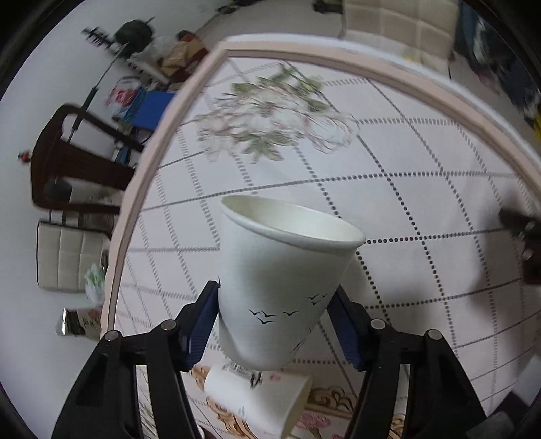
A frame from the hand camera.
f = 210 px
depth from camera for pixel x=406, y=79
Approx. 155 mm.

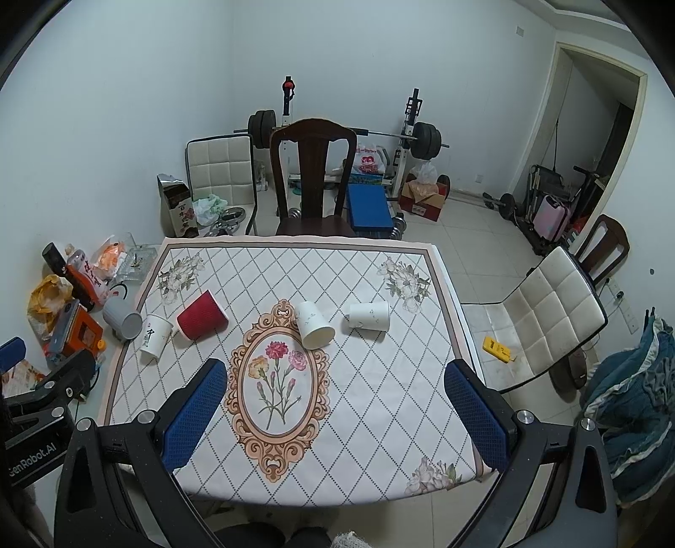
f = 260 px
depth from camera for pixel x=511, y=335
Approx. 974 mm.

